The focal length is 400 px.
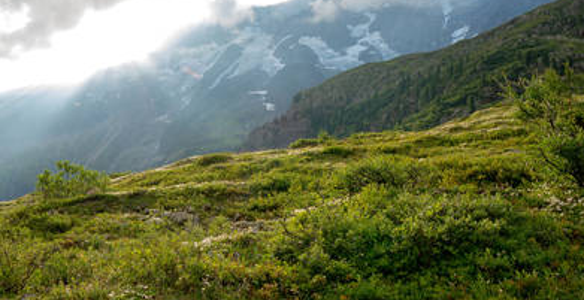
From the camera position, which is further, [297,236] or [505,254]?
[297,236]

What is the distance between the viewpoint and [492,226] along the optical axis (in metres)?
11.3

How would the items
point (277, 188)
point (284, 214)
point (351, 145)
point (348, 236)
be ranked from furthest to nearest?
point (351, 145) > point (277, 188) > point (284, 214) > point (348, 236)

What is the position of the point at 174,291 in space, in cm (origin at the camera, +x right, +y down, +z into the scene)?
(-314, 375, 1027)

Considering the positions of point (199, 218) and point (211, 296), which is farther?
point (199, 218)

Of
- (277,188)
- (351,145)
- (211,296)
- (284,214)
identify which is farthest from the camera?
(351,145)

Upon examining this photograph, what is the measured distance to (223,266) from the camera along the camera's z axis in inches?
436

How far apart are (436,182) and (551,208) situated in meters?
5.20

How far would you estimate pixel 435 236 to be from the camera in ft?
35.9

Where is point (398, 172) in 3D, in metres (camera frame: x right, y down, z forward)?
(4.52, 1.02, 18.32)

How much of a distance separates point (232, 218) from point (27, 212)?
11.9 meters

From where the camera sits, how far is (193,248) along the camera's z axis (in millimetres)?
12804

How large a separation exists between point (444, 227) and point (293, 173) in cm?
1408

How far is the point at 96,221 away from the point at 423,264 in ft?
49.4

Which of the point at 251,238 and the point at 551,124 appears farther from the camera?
the point at 551,124

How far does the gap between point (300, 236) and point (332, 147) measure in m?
22.8

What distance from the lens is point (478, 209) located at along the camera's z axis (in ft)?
40.6

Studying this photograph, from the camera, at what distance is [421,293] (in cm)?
948

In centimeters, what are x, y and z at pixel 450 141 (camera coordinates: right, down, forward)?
(1233, -64, 3373)

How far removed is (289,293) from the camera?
10.2 meters

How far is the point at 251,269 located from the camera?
1091 centimetres

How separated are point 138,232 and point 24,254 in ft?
14.9

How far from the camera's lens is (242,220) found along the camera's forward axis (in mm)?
17940
